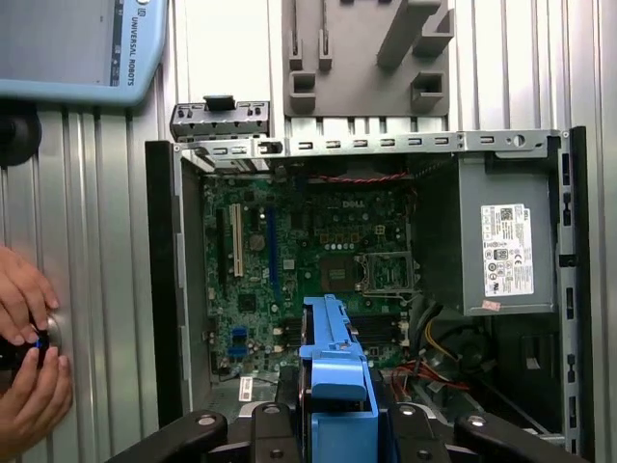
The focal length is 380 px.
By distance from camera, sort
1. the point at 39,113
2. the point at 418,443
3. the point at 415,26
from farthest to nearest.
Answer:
the point at 39,113 > the point at 415,26 > the point at 418,443

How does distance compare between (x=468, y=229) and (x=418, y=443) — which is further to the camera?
(x=468, y=229)

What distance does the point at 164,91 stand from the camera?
18.76 inches

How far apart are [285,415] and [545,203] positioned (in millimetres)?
313

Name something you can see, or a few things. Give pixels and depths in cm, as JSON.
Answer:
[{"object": "disk", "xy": [333, 366], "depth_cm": 12.4}]

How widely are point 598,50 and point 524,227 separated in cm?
33.9

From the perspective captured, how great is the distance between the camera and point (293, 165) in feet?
1.11

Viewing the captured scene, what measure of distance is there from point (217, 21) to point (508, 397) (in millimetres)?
572

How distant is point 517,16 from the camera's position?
1.588ft

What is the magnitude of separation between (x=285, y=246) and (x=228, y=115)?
17.5 cm

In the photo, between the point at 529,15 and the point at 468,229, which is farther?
the point at 529,15

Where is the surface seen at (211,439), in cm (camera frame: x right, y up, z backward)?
(-2.5, -5.2, -9.8)

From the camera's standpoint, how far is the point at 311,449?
0.382 feet

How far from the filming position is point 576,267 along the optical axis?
31.5 centimetres

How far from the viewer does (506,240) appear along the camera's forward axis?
32.5 centimetres

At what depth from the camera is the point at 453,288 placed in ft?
1.14

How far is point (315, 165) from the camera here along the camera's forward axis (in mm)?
323

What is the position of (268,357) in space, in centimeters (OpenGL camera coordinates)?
(-4.9, -14.7, -46.4)
